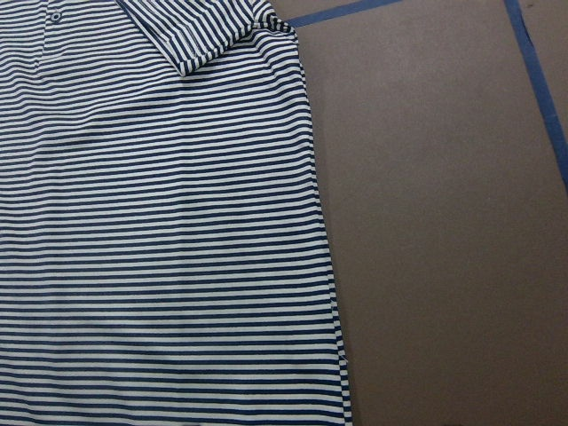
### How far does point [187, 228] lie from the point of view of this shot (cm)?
Maybe 32.1 cm.

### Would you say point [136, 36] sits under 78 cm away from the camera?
yes

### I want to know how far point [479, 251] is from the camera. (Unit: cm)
Looks like 27.9 cm.

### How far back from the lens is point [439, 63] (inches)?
Close to 12.5 in.

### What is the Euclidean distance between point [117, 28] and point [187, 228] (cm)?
Roughly 21.7 cm.

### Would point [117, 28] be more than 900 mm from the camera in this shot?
no

